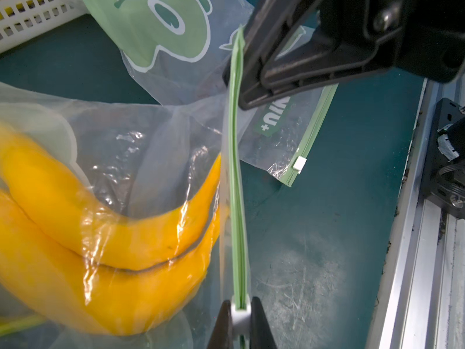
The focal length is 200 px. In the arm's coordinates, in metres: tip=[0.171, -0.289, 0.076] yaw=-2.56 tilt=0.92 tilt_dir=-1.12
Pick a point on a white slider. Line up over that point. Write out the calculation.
White slider: pixel (240, 318)
Spot straight below the gripper: (240, 293)
Error right in the picture ≈ -0.002 m
Error up in the picture ≈ -0.007 m
Picture right, in the arm's axes = (cos(yaw), sin(yaw)) = (cos(-2.56), sin(-2.56)) = (-0.836, -0.549)
Picture up, in the arm's axes = (-sin(yaw), cos(yaw)) = (0.549, -0.836)
Move = error right · picture right + error up · picture up = -0.002 · (-0.836, -0.549) + (-0.007) · (0.549, -0.836) = (-0.002, 0.007) m
Goal = tip + move = (0.171, -0.289) + (-0.002, 0.007) = (0.169, -0.282) m
Distance to move = √((-0.002)² + 0.007²) = 0.007 m
Lined up before the move (within 0.02 m)? 0.007 < 0.02, so yes
